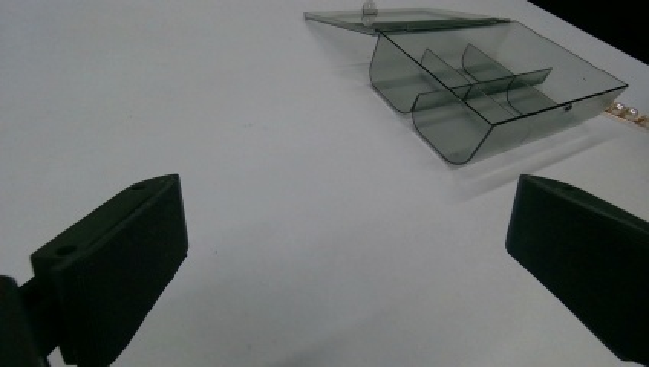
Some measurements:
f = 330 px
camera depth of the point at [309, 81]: 10.8 inches
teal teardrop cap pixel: teal teardrop cap not visible
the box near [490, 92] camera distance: 12.0 inches
